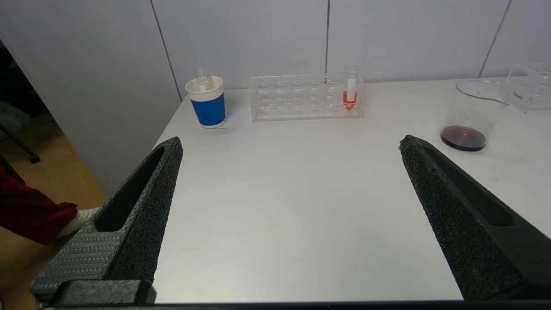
How far does the camera sit from the blue-and-white paper cup at pixel (207,101)? 0.558 m
i need the depth for the point at (178,289) 0.337 m
what depth is the point at (351,207) at 0.412 m
